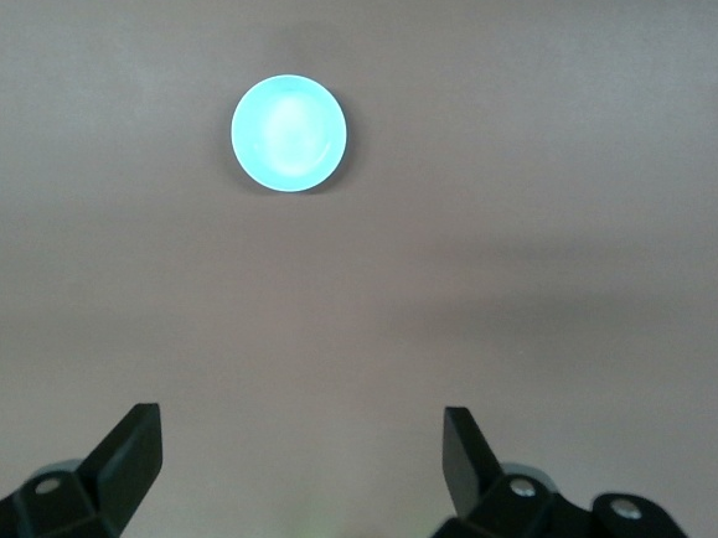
(1) How far do I need to slide sideways to line up with the blue bowl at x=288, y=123, in m? Leave out the unit. Positive means left.
Solution: 0.042
(2) gripper pushed 0.3 meters where it points... still short of the blue bowl? Reply YES or NO.
Solution: YES.
(3) From the hand camera, give the blue bowl's vertical offset from the gripper centerline. Answer in m. Leave out the unit. Use signs: + is down.
Solution: -0.148
